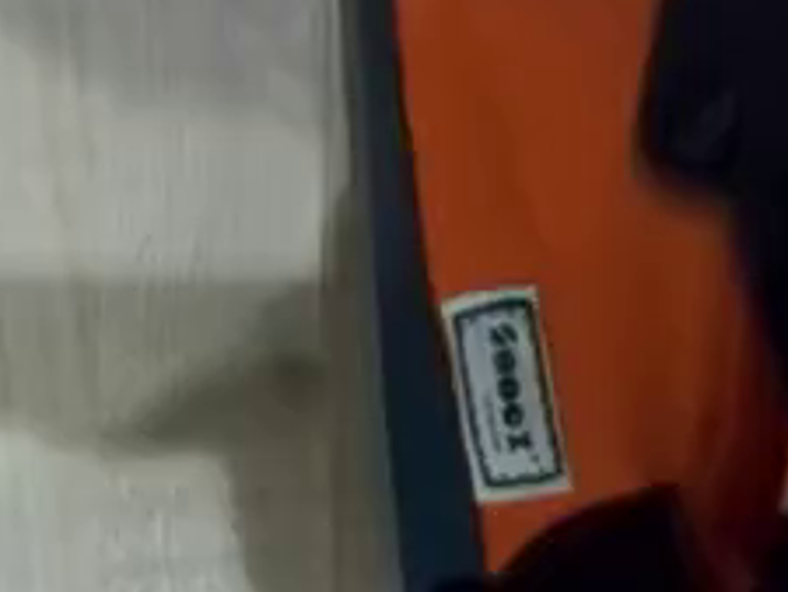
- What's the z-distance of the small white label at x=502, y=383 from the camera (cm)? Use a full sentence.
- In camera coordinates, the small white label at x=502, y=383 has a depth of 20.6 cm.
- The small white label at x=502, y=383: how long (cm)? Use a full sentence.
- Measured along its longest side, the small white label at x=502, y=383 is about 3.4 cm.
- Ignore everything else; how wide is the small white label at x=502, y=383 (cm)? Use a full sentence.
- The real-world width of the small white label at x=502, y=383 is close to 1.5 cm.
